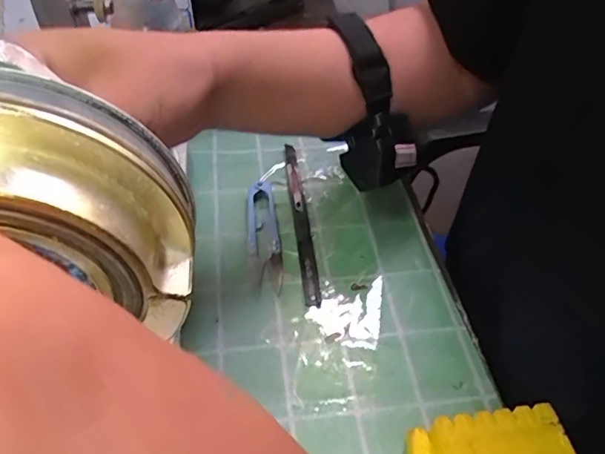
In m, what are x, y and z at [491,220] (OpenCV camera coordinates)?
(0.124, -0.004, 0.338)

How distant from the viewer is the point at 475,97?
15.14 inches

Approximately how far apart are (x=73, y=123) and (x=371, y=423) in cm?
22.9

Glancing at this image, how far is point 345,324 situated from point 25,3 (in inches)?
17.77

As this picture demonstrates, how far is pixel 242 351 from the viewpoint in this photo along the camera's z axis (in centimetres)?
32.3

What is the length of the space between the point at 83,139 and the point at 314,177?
0.293 m

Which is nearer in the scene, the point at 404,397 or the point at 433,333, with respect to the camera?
the point at 404,397

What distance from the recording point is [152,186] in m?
0.172

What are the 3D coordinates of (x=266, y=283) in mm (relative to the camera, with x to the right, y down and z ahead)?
(-25, 39, 360)

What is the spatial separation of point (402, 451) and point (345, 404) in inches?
1.56

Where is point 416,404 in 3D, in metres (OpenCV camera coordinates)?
(0.067, 0.104, 0.304)

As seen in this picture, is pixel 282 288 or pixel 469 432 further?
pixel 282 288

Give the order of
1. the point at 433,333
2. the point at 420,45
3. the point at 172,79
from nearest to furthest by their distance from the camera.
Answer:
1. the point at 172,79
2. the point at 433,333
3. the point at 420,45

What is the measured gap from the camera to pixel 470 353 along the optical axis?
1.077 feet

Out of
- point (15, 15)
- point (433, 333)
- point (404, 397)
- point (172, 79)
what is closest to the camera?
point (172, 79)

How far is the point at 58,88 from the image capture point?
6.33 inches

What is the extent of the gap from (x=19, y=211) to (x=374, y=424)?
22.5cm

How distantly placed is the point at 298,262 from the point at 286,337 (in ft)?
0.197

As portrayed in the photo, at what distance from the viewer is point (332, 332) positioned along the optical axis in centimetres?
33.5

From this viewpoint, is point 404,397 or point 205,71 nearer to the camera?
point 205,71

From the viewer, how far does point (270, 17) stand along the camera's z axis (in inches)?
23.72

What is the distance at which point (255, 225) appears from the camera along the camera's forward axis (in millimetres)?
393

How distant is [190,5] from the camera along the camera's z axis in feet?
1.918
